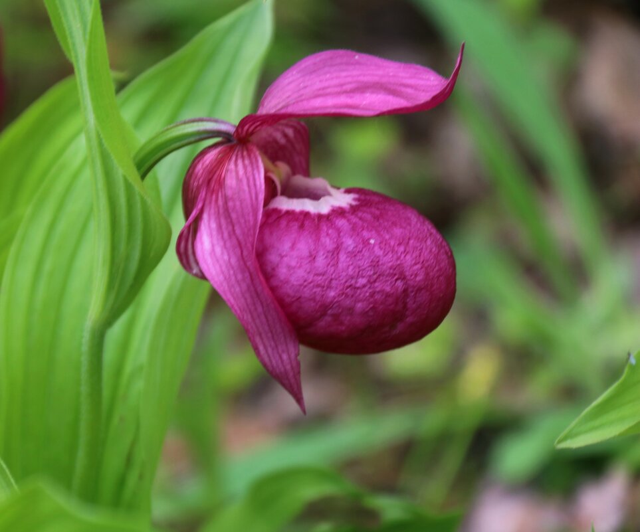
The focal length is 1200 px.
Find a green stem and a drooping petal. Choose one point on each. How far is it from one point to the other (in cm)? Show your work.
Green stem: pixel (90, 415), depth ≈ 27.4 cm
Drooping petal: pixel (241, 262), depth ≈ 24.5 cm
Gap across the image ≈ 5.1 cm
Depth gap = 27.4 − 24.5 = 2.9 cm
Total distance = √(gap across the image² + depth gap²) = √(5.1² + 2.9²) = 5.9 cm
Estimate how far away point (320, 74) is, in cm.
25.3
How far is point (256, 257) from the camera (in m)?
0.246
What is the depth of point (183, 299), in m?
0.285
